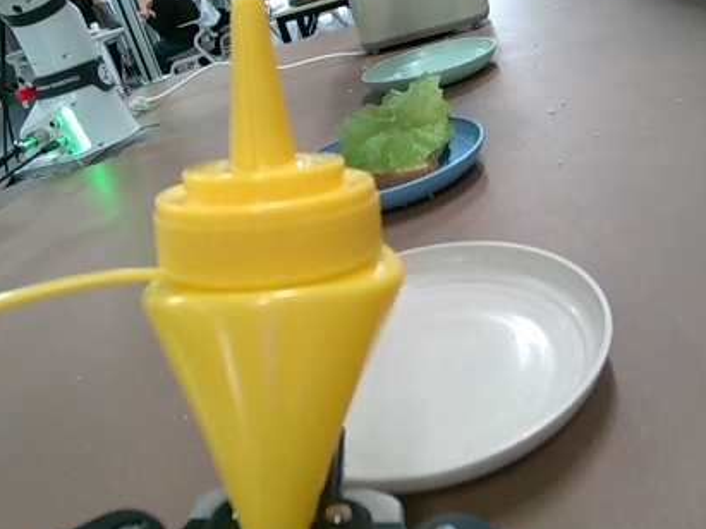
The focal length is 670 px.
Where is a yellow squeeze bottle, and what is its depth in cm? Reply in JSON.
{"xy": [270, 301], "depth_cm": 10.0}
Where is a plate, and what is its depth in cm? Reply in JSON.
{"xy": [486, 358], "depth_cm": 35.5}
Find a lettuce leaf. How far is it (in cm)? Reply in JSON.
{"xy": [392, 134], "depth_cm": 63.4}
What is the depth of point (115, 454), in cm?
38.0
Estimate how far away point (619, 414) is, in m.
0.302
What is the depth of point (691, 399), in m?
0.298
